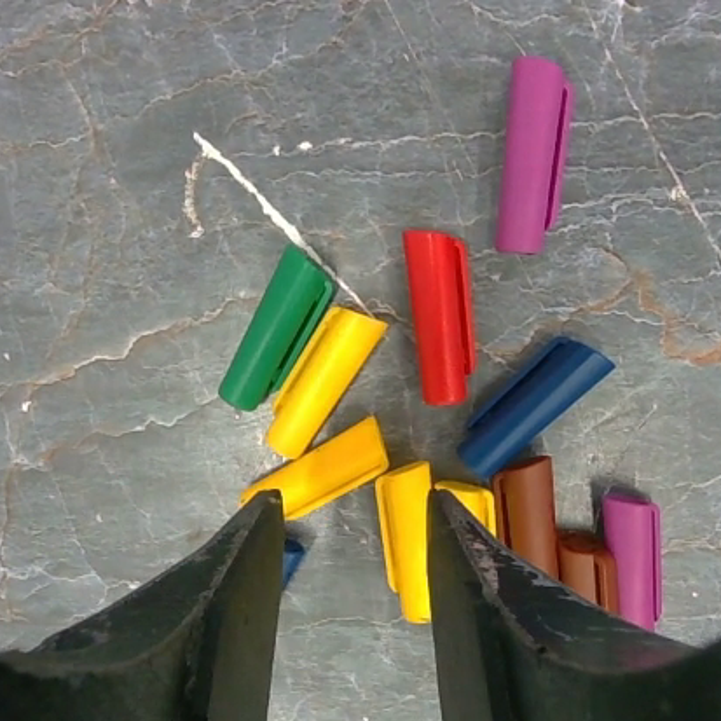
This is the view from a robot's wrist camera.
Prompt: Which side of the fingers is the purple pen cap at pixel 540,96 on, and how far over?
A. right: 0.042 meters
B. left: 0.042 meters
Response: A

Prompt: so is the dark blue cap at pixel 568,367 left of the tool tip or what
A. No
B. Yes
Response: A

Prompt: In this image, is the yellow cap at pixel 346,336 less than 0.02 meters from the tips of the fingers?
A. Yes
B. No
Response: B

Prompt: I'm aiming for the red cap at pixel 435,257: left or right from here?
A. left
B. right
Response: B

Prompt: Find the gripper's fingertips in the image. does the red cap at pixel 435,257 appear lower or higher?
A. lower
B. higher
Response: B

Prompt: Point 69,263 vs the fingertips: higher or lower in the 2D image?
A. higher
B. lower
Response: A

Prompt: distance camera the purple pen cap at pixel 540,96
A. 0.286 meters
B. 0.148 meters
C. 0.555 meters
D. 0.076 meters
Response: B

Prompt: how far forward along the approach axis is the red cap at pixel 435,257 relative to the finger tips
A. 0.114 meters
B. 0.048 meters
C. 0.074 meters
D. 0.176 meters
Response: B

